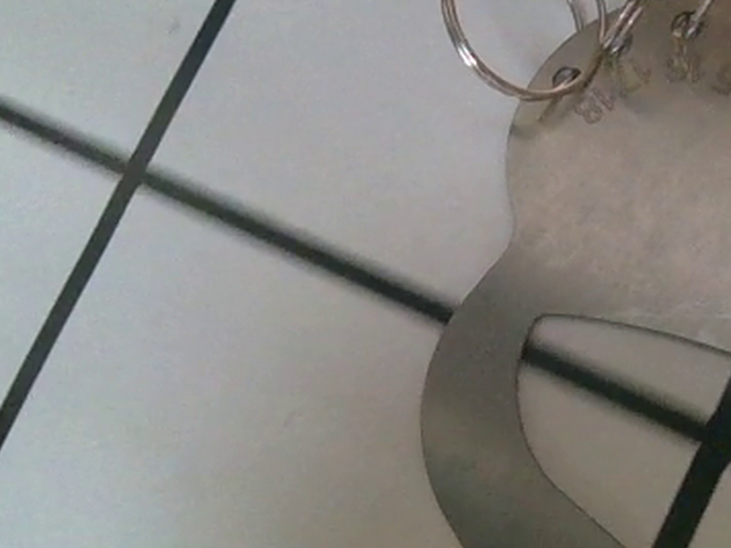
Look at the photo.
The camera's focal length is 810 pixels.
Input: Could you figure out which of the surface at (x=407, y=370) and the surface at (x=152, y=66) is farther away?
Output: The surface at (x=152, y=66)
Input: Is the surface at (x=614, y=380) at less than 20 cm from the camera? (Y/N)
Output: Y
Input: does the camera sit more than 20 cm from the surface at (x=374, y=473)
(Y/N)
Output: N
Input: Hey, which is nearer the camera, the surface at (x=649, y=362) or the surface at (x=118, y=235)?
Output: The surface at (x=649, y=362)
